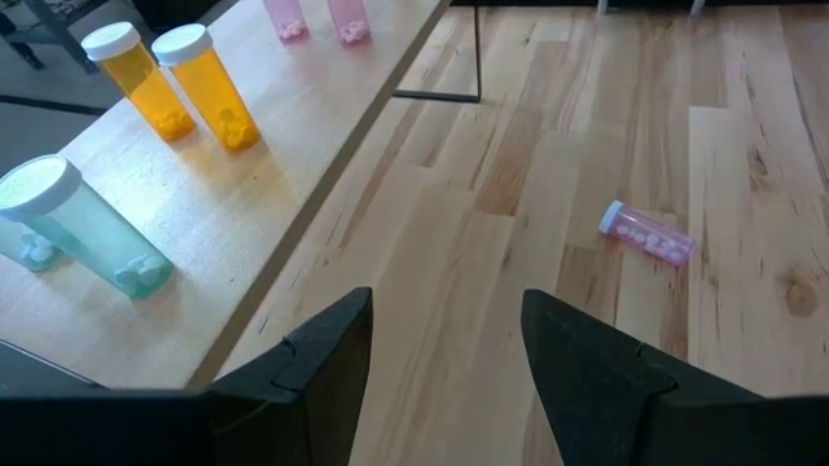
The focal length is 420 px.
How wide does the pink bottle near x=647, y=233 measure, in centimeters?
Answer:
2.3 centimeters
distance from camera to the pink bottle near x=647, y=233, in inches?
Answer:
12.4 inches
